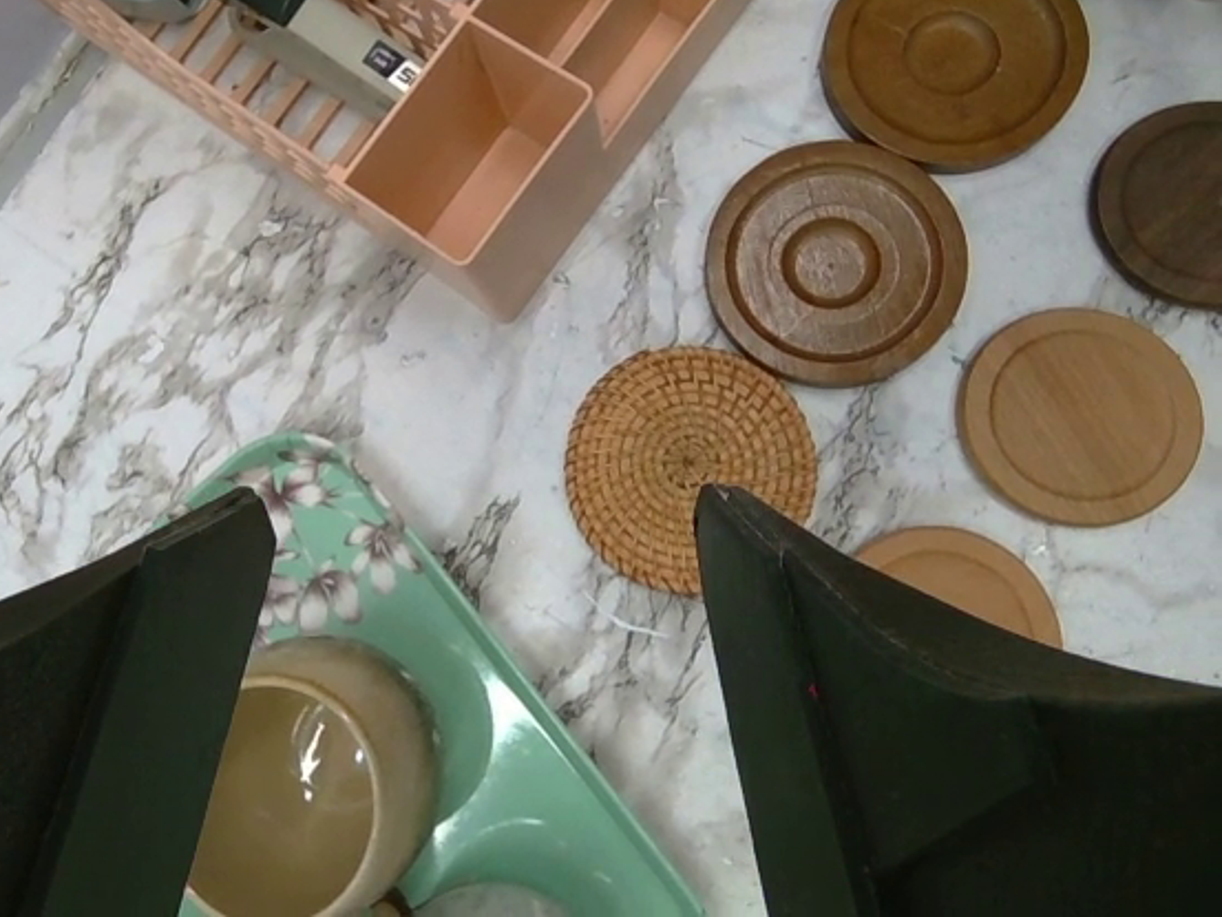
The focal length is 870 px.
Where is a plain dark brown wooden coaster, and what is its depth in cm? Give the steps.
Pixel: (953, 60)
Edge pixels: (840, 1), (1073, 101)
Apparent size = √((1073 - 840)² + (101 - 1)²) = 254 px
Physical size ≈ 10.8 cm
Depth = focal length · physical size / apparent size = 870 · 10.8 / 254 = 37.0 cm
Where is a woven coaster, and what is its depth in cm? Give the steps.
Pixel: (683, 418)
Edge pixels: (582, 529), (785, 394)
Apparent size = √((785 - 582)² + (529 - 394)²) = 244 px
Physical size ≈ 10.5 cm
Depth = focal length · physical size / apparent size = 870 · 10.5 / 244 = 37.4 cm
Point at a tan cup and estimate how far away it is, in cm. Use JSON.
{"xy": [321, 807], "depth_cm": 36.5}
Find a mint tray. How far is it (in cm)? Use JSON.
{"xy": [531, 818], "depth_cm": 36.2}
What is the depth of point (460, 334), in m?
0.408
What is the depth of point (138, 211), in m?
0.451
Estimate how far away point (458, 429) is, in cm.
40.0
